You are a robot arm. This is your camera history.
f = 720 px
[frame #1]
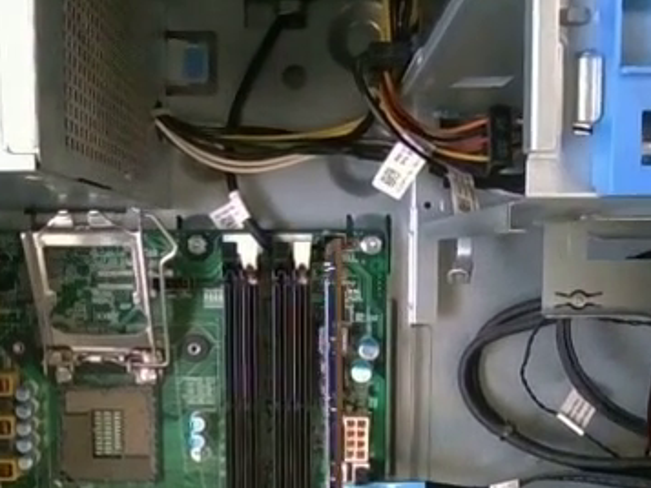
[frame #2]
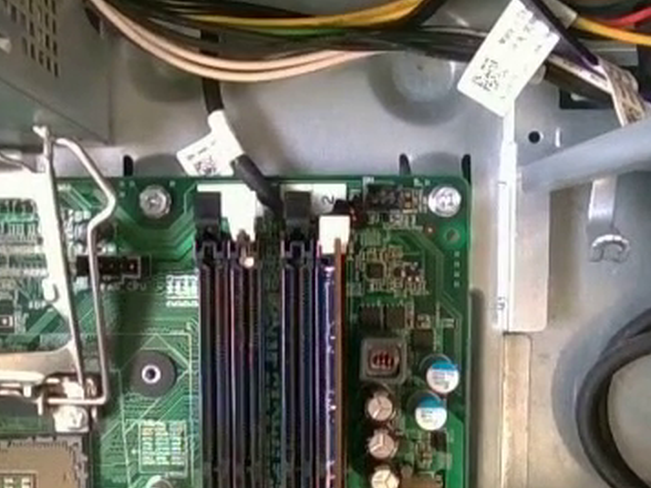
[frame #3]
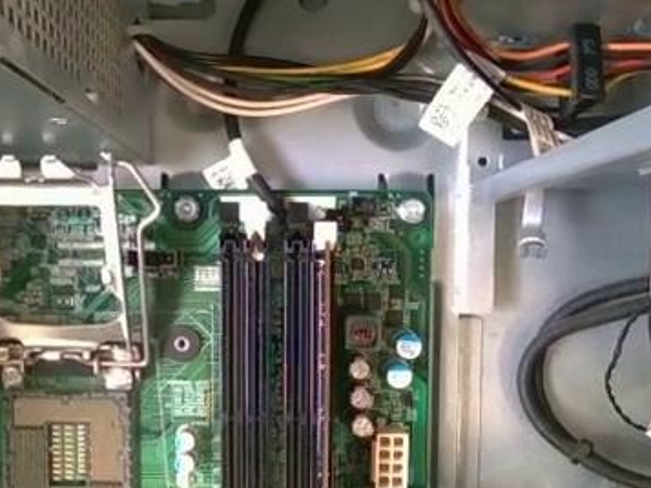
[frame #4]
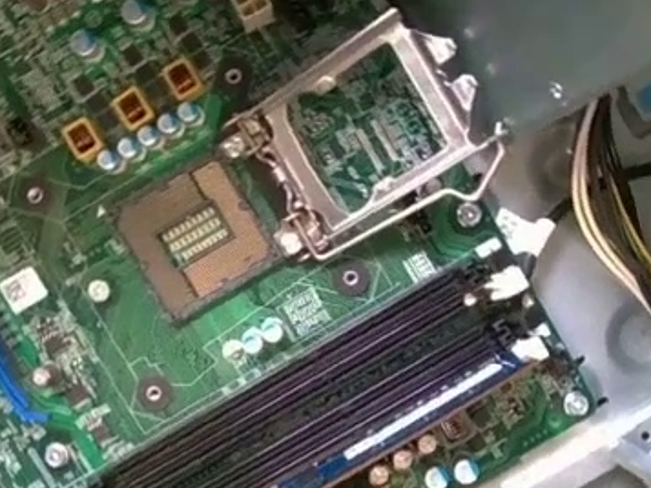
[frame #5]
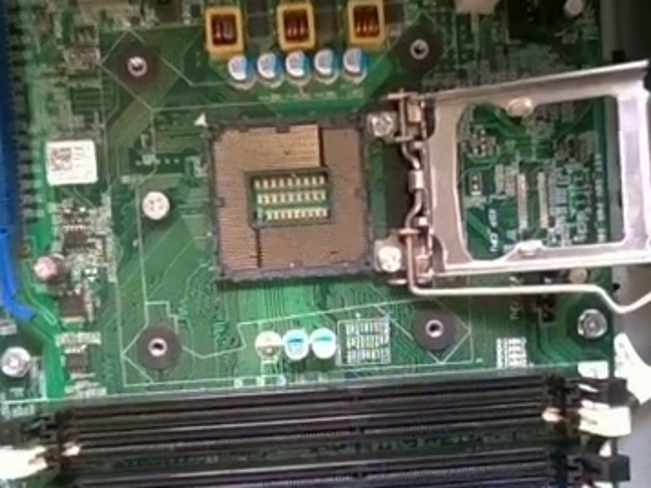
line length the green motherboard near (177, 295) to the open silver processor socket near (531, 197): 10.0 centimeters
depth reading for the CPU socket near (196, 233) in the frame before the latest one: 23.4 centimeters
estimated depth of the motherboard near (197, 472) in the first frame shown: 29.9 centimeters
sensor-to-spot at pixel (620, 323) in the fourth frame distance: 25.2 centimeters
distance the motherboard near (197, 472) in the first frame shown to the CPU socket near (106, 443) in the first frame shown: 4.1 centimeters
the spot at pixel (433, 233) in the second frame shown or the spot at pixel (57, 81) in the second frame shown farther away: the spot at pixel (433, 233) in the second frame shown
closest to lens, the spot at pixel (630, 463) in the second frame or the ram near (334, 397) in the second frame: the ram near (334, 397) in the second frame
